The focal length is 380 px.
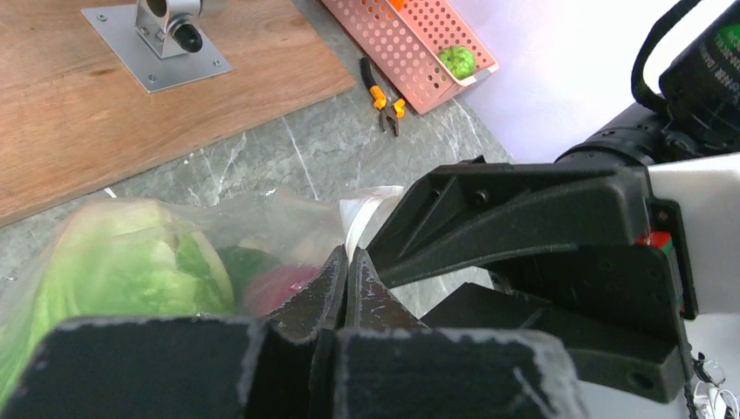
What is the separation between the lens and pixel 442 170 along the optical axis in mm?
181

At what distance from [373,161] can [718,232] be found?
0.408m

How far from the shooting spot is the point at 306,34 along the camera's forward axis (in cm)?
51.9

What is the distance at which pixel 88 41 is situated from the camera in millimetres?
338

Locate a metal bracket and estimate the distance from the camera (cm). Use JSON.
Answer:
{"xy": [166, 35], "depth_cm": 34.5}

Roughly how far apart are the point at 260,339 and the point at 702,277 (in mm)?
151

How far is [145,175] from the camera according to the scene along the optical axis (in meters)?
0.329

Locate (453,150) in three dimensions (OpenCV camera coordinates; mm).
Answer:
(139, -101, 621)

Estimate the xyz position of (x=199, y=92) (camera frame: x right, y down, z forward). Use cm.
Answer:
(-17.2, -12.2, 38.1)

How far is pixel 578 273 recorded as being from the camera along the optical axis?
14.9cm

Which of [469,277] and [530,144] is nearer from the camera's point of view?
[469,277]

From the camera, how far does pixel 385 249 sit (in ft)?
0.552

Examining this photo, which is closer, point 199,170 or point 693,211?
point 693,211

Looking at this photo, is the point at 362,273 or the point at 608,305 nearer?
the point at 362,273

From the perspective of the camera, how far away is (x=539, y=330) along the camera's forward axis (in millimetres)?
157

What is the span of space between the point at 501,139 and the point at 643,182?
2.191 feet

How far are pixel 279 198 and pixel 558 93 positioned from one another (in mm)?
542

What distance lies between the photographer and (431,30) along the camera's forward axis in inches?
27.81
